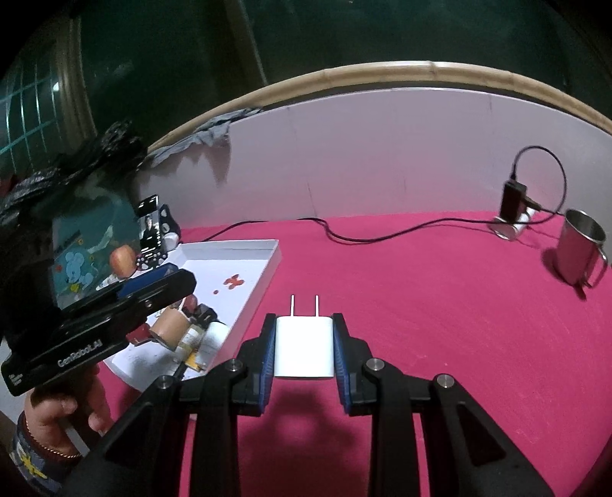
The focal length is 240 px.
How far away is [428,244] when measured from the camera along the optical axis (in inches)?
13.84

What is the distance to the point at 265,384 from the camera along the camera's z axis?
7.5 centimetres

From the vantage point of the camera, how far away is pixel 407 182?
16.04 inches

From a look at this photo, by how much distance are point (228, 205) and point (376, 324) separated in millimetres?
452

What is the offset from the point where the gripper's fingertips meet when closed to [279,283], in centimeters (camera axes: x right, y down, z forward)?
(-3.9, 0.3, 23.9)

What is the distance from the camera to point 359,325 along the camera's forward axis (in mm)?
271

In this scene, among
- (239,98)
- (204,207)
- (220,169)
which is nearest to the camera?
(239,98)

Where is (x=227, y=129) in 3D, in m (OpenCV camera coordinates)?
(-0.161, -0.274, 0.426)

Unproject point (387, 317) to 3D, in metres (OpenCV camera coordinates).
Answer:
(0.102, 0.072, 0.267)

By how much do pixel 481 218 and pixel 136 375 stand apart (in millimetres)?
668

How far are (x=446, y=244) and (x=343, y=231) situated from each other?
0.195 metres

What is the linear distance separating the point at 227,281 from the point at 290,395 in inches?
9.54

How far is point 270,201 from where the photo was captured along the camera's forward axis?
519 millimetres

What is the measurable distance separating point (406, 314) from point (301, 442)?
18.8cm

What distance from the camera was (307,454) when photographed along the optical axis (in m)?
0.160

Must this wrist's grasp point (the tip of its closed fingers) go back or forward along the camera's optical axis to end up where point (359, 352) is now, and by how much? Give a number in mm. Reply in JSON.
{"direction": "back", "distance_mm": 39}

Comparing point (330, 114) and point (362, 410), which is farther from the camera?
point (330, 114)

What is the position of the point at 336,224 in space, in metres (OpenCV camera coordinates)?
(0.067, -0.070, 0.475)

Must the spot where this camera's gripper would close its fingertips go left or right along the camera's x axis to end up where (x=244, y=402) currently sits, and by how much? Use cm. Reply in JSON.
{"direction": "left", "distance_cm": 2.0}

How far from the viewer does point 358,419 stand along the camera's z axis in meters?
0.179

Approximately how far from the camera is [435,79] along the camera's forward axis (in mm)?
297

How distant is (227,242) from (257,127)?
0.241m

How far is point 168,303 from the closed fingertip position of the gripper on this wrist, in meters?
0.090

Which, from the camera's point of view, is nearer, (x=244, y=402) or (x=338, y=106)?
(x=244, y=402)

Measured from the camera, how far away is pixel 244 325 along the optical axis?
295mm

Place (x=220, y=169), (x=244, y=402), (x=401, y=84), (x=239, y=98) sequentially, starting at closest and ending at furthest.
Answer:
(x=244, y=402) → (x=401, y=84) → (x=239, y=98) → (x=220, y=169)
